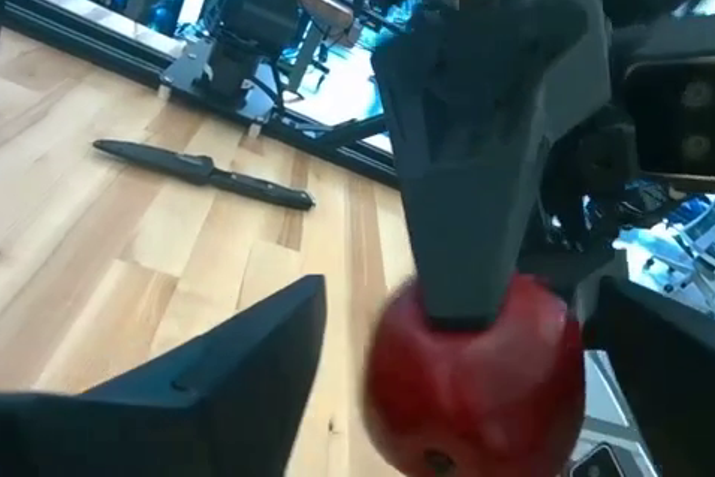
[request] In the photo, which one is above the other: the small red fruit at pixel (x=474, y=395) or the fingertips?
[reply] the fingertips
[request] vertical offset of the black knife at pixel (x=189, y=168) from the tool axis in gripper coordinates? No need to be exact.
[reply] down by 6 centimetres
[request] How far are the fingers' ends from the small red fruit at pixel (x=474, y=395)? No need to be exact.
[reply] 3 centimetres
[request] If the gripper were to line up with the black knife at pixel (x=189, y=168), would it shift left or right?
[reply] left
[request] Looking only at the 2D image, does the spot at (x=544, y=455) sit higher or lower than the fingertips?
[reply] lower
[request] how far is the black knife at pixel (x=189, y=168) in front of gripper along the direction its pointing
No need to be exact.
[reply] 34 centimetres
